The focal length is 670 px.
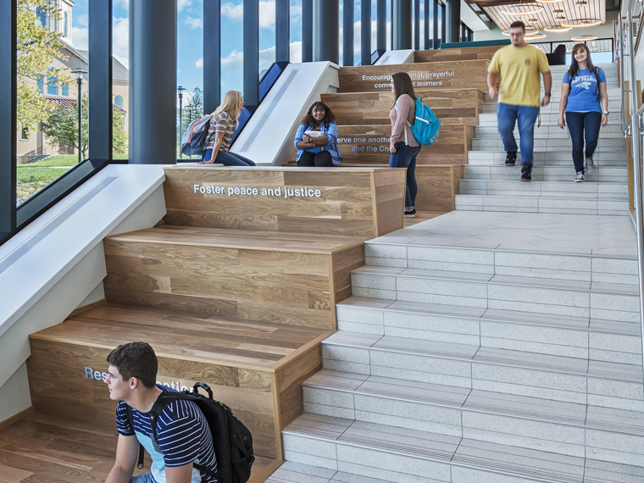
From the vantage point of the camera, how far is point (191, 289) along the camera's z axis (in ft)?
14.4

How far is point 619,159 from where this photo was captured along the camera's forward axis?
6713 millimetres

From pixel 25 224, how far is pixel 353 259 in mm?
2344

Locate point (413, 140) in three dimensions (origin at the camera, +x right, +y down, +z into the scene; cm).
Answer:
(78, -87, 581)

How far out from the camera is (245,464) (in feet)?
8.77

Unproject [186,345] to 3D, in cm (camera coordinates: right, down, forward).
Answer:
(-74, 57, 367)

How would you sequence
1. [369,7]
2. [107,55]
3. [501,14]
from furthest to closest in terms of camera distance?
[501,14] > [369,7] > [107,55]

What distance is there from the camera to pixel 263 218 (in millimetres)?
5068

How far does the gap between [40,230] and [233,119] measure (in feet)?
6.63

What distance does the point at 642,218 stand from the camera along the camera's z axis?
9.94 feet

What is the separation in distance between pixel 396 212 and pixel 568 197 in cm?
189

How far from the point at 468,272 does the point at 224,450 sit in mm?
2119

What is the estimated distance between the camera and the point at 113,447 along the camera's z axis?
344 centimetres

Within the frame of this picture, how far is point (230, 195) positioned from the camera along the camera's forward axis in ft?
17.0

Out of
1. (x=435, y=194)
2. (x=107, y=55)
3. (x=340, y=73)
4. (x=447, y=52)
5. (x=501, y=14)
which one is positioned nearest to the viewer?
(x=107, y=55)

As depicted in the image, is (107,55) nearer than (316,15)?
Yes

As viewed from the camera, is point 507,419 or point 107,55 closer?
point 507,419

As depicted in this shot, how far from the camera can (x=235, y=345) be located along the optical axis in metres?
3.66

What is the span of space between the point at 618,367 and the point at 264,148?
175 inches

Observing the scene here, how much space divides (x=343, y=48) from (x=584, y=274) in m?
8.46

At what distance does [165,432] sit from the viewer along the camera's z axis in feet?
8.03

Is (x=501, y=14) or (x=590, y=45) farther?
(x=590, y=45)

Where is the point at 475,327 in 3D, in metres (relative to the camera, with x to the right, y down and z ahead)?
(0.82, 0.46, 3.66)
